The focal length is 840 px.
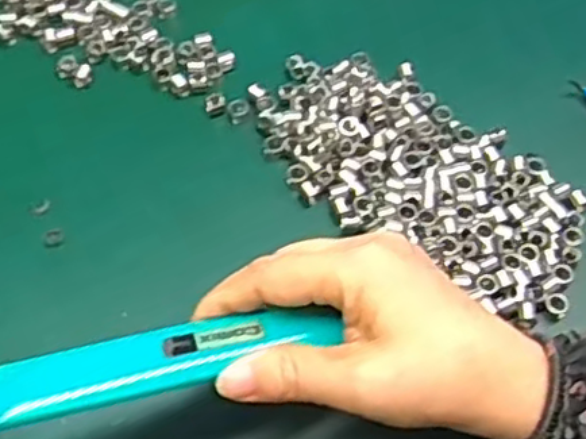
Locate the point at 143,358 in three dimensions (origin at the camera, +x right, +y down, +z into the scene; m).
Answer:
(-0.052, 0.049, 0.302)

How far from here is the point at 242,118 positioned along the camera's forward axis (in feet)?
1.477

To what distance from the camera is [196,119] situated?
455 mm

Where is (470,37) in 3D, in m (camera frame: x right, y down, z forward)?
(0.110, -0.113, 0.505)

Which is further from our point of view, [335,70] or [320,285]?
[335,70]

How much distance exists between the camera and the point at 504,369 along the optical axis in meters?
0.281

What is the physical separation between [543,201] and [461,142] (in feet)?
0.175

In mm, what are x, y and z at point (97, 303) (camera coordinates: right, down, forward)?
(-88, 38, 396)

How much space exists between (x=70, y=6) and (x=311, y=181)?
18.2 cm

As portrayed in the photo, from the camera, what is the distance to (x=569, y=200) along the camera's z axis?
41.5 cm

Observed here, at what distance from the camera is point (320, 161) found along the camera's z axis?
42.3 cm

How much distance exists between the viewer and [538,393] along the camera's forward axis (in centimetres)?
28.1

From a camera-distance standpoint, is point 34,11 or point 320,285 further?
point 34,11

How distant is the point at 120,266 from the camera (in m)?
0.406

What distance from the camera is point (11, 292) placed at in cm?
39.9

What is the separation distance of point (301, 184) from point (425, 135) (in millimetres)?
71

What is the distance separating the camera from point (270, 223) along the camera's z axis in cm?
41.7

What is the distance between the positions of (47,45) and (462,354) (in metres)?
0.309

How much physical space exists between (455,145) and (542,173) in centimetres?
4.7

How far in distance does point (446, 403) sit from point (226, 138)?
0.707 feet
